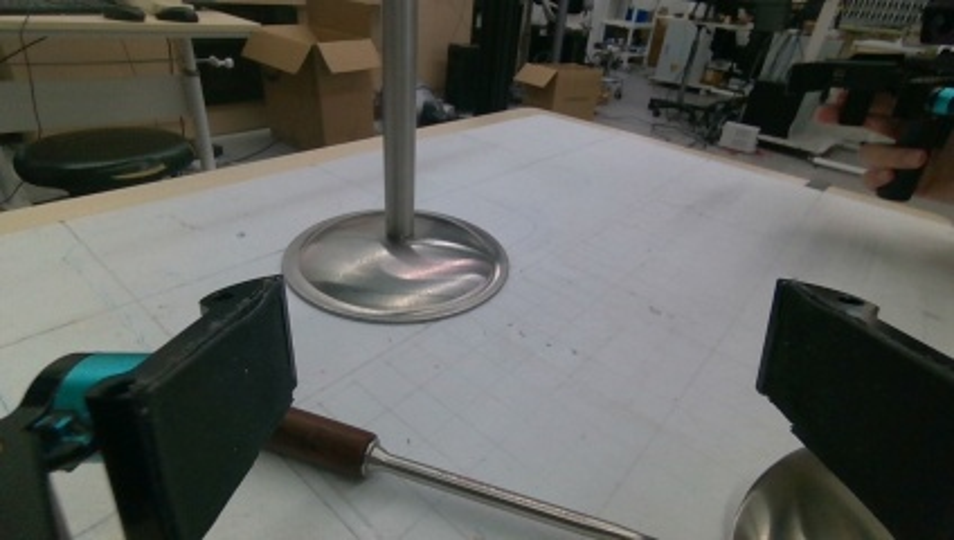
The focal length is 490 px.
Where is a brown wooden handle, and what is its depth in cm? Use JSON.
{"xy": [327, 444], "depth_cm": 18.2}
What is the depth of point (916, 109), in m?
0.361
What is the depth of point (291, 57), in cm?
210.0
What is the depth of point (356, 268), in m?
0.302
